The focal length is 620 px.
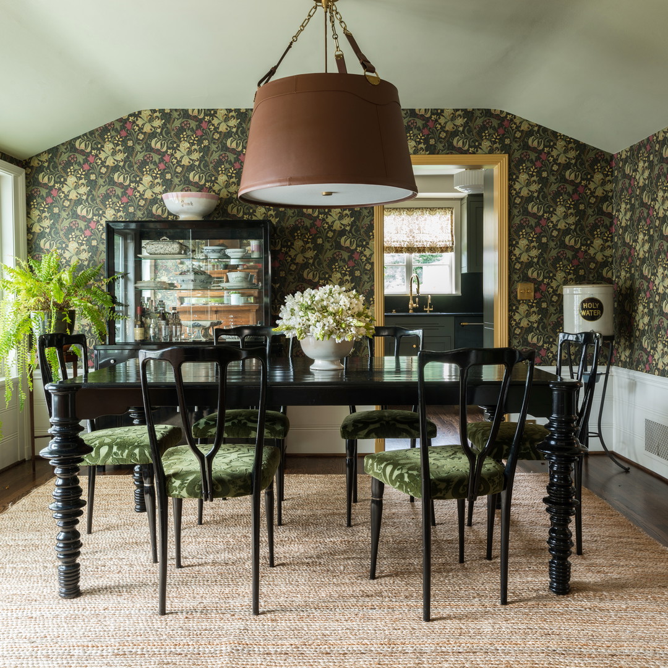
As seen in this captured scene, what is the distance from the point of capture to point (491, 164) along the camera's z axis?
4.58m

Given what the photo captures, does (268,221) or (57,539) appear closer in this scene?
(57,539)

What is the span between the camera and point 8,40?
125 inches

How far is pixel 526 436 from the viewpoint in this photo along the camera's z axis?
8.80 feet

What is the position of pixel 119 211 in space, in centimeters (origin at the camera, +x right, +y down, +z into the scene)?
(-160, -91, 459)

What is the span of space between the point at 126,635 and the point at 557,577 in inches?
60.2

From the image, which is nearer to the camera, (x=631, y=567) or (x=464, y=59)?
(x=631, y=567)

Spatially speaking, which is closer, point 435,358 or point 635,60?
point 435,358

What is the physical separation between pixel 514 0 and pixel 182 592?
3082 mm

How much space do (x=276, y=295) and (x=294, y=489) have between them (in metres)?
1.54

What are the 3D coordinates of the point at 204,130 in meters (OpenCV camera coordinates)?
(-0.96, -1.51, 4.57)

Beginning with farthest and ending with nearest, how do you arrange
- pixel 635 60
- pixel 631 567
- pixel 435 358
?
1. pixel 635 60
2. pixel 631 567
3. pixel 435 358

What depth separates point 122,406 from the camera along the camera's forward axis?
2.46 m

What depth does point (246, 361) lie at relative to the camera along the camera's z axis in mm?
3219

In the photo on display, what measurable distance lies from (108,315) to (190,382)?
2.18 metres

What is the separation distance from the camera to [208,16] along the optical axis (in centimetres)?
327

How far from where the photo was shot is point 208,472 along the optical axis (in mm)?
2129

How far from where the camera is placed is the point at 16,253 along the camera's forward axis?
4.42 m

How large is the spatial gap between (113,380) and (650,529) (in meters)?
2.61

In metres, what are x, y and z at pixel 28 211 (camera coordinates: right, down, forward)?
(-2.27, -0.91, 4.59)

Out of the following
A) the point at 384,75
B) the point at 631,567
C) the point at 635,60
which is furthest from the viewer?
the point at 384,75

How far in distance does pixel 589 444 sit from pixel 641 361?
834mm

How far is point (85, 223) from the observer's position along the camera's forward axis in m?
4.59
